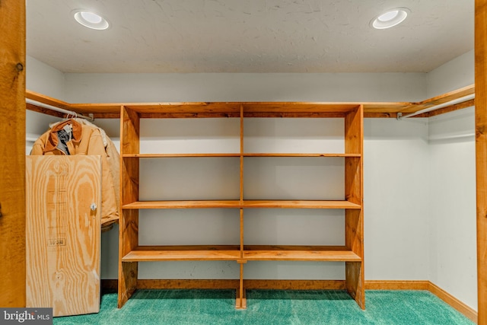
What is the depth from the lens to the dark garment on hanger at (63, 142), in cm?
220.1
